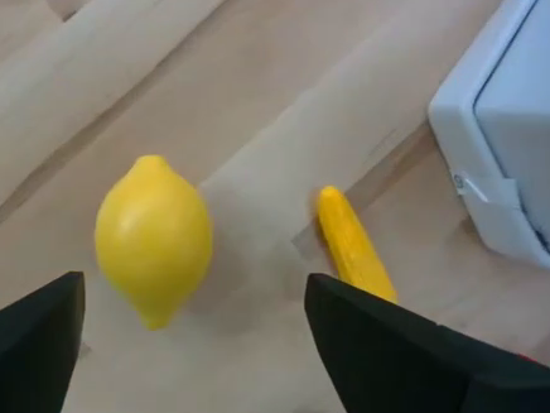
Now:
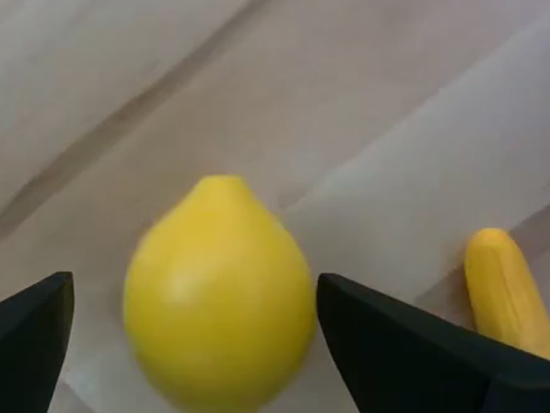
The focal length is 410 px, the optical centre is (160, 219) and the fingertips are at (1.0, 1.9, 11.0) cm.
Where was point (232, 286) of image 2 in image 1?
[161, 220]
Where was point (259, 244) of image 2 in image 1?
[176, 196]
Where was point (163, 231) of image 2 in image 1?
[120, 195]
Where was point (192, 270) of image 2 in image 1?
[137, 214]
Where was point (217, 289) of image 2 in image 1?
[152, 223]
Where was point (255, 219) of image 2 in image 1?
[172, 180]
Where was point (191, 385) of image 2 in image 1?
[139, 289]
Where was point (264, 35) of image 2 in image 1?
[179, 74]
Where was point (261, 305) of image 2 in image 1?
[179, 231]
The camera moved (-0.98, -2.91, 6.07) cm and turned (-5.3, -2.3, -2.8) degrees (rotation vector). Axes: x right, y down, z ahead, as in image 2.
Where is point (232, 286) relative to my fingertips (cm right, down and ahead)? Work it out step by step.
Same point in image 1: (161, 220)
Lens distortion: small
Corrected for the turn = (161, 220) rotated by (5.3, 2.3, 2.8) degrees = (178, 182)
Shift in y = 182 − 286 = -104 px
Pixels from centre = 182 − 219 = -37 px
Depth = (focal length × move down − pixels from centre × move ahead) / shift = (410 × (-2.91) − (-37) × 6.07) / (-104) = (-1193.1 − (-224.59)) / (-104) = -968.51 / (-104) = 9.3 cm
Right of the camera = (x − centre x) × depth / focal length = (232 − 160) × 9.3 / 410 = 1.6 cm
Down from the camera = (y − centre y) × depth / focal length = (286 − 219) × 9.3 / 410 = 1.5 cm
From the fingertips = (right, down, depth) − fingertips = (1.6, 1.5, 9.3) − (1.0, 1.9, 11.0) = (0.6, -0.4, -1.7) cm
Between the fingers? yes
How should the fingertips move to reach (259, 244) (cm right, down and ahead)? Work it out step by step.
Same point in image 1: (176, 196)
Lens distortion: small
Corrected for the turn = (176, 196) rotated by (5.3, 2.3, 2.8) degrees = (195, 159)
Shift in y = 159 − 244 = -85 px
Pixels from centre = 159 − 219 = -60 px
Depth = (focal length × move down − pixels from centre × move ahead) / shift = (410 × (-2.91) − (-60) × 6.07) / (-85) = (-1193.1 − (-364.2)) / (-85) = -828.9 / (-85) = 9.8 cm
Right of the camera = (x − centre x) × depth / focal length = (259 − 160) × 9.8 / 410 = 2.4 cm
Down from the camera = (y − centre y) × depth / focal length = (244 − 219) × 9.8 / 410 = 0.6 cm
From the fingertips = (right, down, depth) − fingertips = (2.4, 0.6, 9.8) − (1.0, 1.9, 11.0) = (1.4, -1.3, -1.2) cm
Between the fingers? maybe
